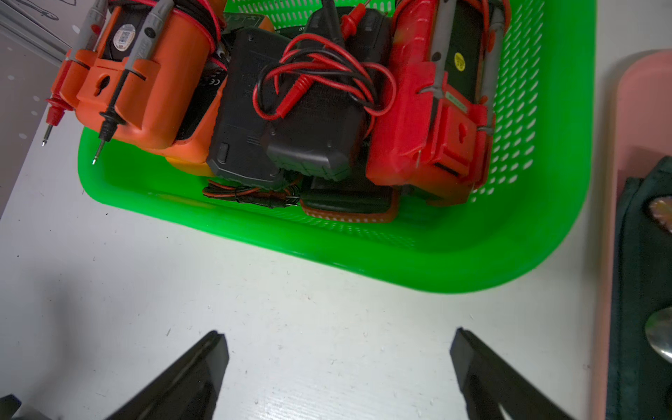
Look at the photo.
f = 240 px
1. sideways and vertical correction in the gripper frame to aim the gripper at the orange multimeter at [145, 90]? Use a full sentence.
The alignment correction needed for the orange multimeter at [145, 90] in gripper coordinates is 13.5 cm left and 8.3 cm up.
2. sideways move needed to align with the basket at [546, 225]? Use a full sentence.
The horizontal offset in the image from the tool tip to the basket at [546, 225] is 9.2 cm right.
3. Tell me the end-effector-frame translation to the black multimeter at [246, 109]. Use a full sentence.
In the gripper's frame, the offset from the fingertips to the black multimeter at [246, 109] is 7.3 cm left, 7.0 cm up and 13.5 cm forward.
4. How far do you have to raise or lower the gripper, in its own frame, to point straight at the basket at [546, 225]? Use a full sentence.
The gripper's vertical error to the basket at [546, 225], expressed in its own frame, is 3.5 cm up.
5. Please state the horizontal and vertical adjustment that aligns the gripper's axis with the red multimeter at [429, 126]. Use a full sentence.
Aligning the claw with the red multimeter at [429, 126] in the gripper frame takes 5.3 cm right and 6.6 cm up.
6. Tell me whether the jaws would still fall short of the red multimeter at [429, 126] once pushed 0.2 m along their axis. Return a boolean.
False
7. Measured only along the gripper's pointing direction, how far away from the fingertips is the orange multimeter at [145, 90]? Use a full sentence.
The approach-axis offset between the TCP and the orange multimeter at [145, 90] is 11.7 cm.
